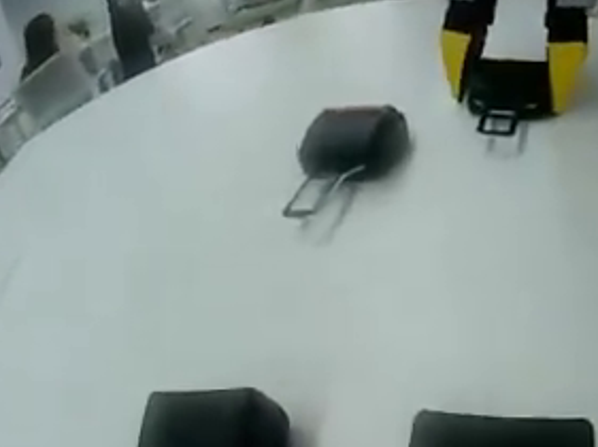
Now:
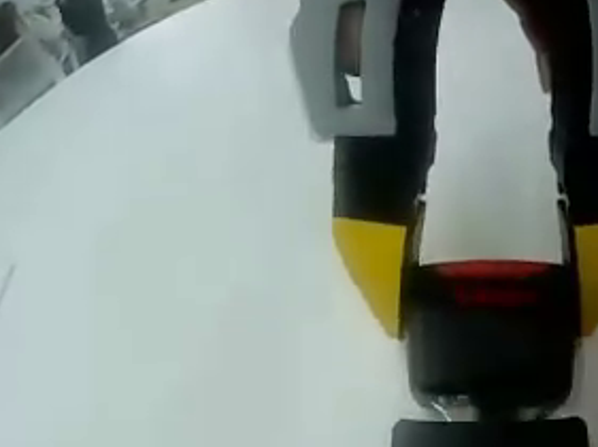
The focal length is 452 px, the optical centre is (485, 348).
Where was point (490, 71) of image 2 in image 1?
hidden
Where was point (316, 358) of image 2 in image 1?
[169, 344]
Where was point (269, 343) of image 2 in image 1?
[147, 331]
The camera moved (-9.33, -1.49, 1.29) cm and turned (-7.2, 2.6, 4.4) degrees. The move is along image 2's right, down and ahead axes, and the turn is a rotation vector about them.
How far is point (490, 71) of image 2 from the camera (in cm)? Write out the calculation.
In image 1: hidden, so can't triangulate
Depth by eye ≈ 21.6 cm
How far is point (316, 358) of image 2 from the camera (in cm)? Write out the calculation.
In image 1: (169, 344)
Lens distortion: too large to triangulate
Depth by eye ≈ 14.9 cm
